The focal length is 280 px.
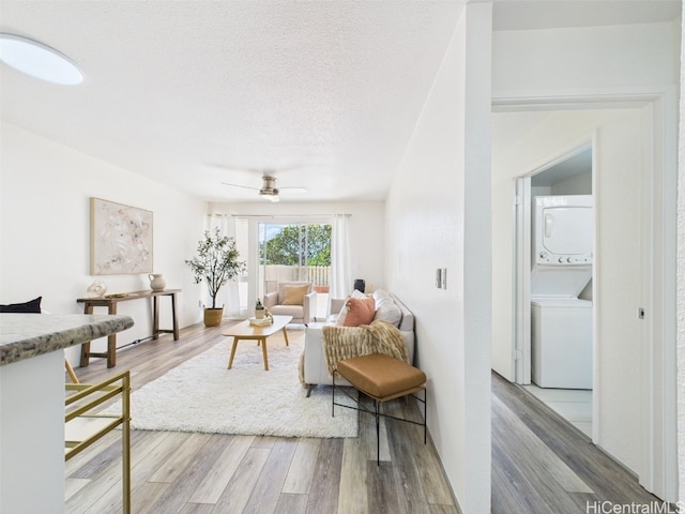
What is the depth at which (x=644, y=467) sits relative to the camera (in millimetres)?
1540

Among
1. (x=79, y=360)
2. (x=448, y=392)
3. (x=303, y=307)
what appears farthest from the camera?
(x=303, y=307)

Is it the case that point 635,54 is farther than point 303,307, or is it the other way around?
point 303,307

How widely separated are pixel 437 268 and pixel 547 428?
5.01 feet

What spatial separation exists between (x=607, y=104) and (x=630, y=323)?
1273 mm

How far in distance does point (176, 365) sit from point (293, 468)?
2.22 meters

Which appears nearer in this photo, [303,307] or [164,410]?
[164,410]

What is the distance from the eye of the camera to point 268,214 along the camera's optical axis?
19.0ft

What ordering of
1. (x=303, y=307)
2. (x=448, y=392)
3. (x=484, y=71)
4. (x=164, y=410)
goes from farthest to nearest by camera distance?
(x=303, y=307)
(x=164, y=410)
(x=448, y=392)
(x=484, y=71)

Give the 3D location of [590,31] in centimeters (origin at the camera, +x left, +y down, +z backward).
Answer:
(-130, -118, -147)

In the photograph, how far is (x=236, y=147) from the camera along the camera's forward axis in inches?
115

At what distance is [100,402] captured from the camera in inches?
28.8

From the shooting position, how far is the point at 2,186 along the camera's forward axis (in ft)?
8.32

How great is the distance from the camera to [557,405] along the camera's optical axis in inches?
94.9

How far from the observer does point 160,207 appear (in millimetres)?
4473

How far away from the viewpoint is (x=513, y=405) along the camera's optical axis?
240cm

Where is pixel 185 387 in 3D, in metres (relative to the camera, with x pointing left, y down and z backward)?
(1.49, 1.24, -2.68)

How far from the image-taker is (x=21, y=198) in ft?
8.77

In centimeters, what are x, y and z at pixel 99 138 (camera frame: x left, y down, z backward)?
(241, -117, -279)

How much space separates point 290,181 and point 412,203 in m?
2.14

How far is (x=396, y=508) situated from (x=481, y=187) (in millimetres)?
1632

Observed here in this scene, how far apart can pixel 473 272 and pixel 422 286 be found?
3.07 ft
